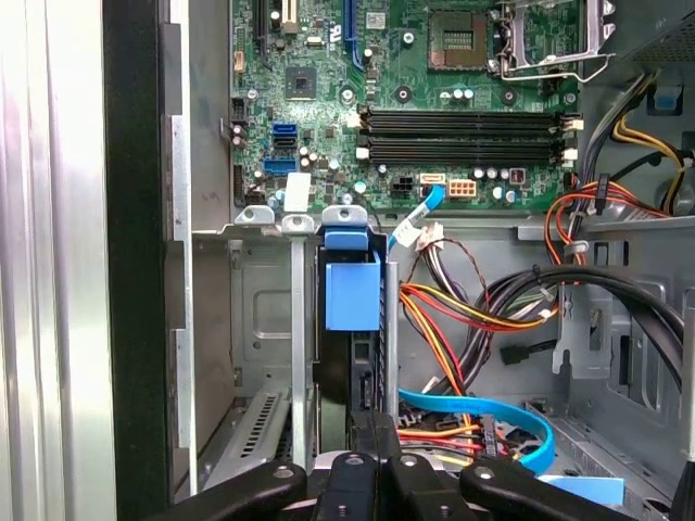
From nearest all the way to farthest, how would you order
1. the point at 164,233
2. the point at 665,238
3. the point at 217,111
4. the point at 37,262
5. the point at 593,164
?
1. the point at 164,233
2. the point at 665,238
3. the point at 217,111
4. the point at 593,164
5. the point at 37,262

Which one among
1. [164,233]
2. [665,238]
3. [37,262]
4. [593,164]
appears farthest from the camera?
[37,262]

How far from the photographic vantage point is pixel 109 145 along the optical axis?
145 millimetres

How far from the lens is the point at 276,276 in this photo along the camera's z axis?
319 millimetres

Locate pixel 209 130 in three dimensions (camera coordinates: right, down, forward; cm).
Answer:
(-8.4, -8.2, 26.0)

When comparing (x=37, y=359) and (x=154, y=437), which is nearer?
(x=154, y=437)

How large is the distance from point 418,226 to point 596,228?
11.6cm

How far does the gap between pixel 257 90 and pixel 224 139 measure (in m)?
0.043

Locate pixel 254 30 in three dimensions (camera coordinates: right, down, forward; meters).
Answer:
(-0.064, -0.162, 0.294)

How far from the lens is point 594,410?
0.286m

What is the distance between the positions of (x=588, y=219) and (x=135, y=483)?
0.972ft

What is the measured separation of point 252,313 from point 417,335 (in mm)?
125

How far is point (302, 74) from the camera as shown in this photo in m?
0.297

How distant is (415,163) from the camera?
299 millimetres

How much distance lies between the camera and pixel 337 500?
9.1cm

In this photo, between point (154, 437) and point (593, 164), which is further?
point (593, 164)

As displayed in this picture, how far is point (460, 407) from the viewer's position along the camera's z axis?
0.208 metres

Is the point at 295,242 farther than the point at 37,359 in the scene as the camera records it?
No

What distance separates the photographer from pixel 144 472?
0.151 m

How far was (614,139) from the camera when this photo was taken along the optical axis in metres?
0.283

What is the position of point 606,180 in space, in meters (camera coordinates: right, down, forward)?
(0.165, -0.055, 0.271)

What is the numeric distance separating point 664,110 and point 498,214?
5.71 inches

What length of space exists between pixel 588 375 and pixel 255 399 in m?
0.219
